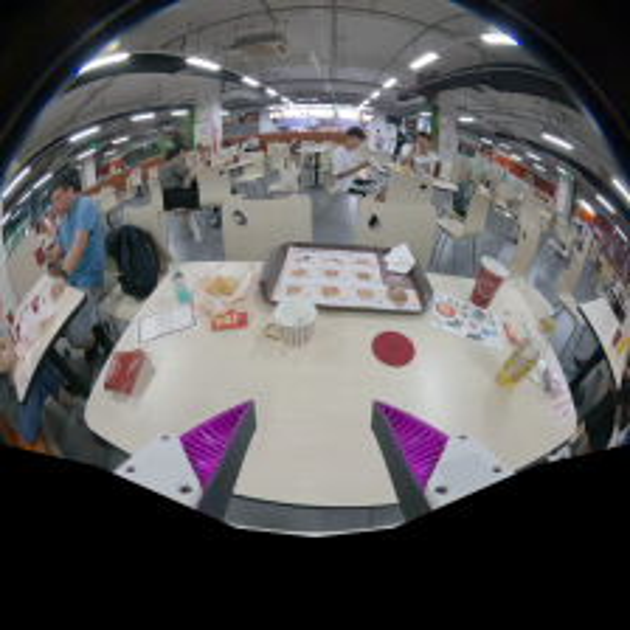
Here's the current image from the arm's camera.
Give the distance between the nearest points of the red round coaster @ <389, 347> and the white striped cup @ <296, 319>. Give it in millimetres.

118 mm.

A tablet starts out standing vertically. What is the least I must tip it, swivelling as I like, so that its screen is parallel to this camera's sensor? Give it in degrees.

44 deg.

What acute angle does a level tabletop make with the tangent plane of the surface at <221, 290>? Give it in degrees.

10 deg.

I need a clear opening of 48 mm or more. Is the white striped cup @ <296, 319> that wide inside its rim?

Yes.

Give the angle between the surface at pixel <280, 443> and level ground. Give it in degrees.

0 deg.

